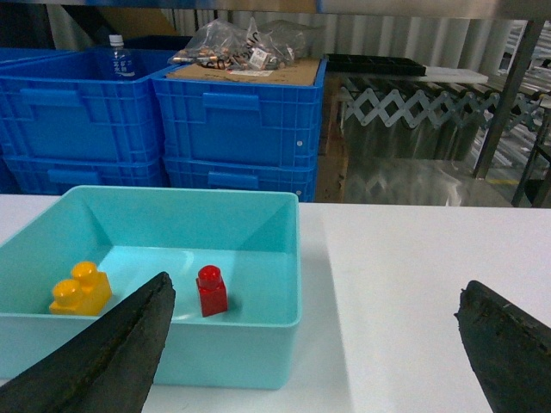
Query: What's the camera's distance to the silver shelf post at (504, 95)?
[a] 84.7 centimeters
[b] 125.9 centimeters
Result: b
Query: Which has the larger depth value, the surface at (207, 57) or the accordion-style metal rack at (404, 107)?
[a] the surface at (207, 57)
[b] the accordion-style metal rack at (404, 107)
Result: b
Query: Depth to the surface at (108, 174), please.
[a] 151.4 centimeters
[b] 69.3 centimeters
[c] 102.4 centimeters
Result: b
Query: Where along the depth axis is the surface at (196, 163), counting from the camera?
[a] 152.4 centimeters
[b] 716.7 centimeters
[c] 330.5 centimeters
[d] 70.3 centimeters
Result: d
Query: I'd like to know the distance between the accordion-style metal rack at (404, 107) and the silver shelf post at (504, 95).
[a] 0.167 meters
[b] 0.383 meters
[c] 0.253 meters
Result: b
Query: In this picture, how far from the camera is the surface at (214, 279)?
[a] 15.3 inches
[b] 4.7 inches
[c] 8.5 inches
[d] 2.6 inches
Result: a
